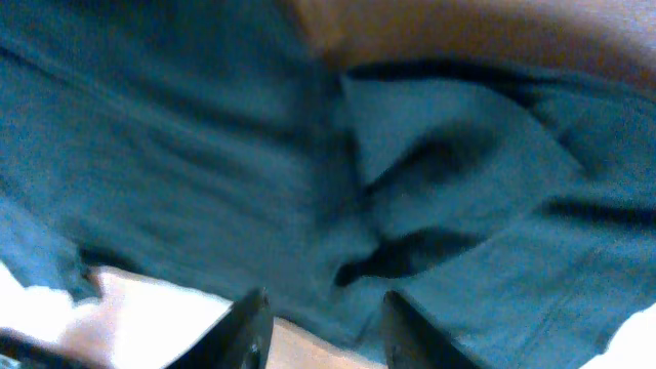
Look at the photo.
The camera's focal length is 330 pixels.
Prompt: Are the gripper and the cloth at column 205, row 154 aligned to within 3.5 centimetres? Answer yes or no.
Response: No.

